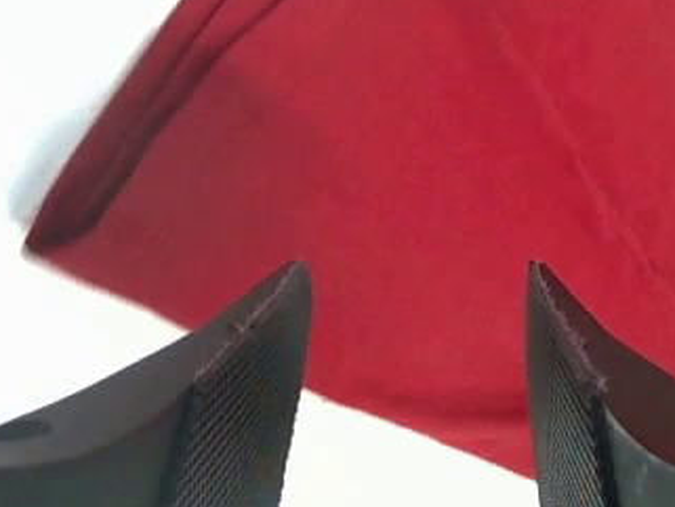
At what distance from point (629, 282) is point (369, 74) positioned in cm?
21.2

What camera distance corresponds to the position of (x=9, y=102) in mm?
218

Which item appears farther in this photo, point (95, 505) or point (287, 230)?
point (287, 230)

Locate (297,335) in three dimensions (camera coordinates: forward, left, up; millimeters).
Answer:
(135, 6, -13)

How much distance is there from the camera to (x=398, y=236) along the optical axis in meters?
0.308

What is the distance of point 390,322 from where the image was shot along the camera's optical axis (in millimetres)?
325

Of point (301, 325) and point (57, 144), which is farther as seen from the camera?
point (57, 144)

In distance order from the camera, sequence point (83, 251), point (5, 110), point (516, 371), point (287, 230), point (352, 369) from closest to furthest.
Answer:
1. point (5, 110)
2. point (83, 251)
3. point (287, 230)
4. point (352, 369)
5. point (516, 371)

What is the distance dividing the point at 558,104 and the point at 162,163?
166 millimetres

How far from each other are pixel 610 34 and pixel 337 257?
5.89 inches

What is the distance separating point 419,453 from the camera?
14.70 inches

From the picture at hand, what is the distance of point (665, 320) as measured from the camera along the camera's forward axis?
0.449 metres

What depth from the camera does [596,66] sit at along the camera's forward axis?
331 mm

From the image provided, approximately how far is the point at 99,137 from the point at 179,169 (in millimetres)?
26

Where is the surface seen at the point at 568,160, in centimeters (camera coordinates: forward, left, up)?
(34.6, -10.0, 4.0)

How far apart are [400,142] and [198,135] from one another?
0.248ft

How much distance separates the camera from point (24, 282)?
0.241 metres

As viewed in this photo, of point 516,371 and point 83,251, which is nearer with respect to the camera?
point 83,251

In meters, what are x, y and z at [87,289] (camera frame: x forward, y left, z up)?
(0.252, 0.072, -0.010)

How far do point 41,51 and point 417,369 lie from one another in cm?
19.6

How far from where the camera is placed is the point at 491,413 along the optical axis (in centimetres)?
38.7

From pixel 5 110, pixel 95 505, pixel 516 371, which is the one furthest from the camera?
pixel 516 371

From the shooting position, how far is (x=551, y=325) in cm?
11.3
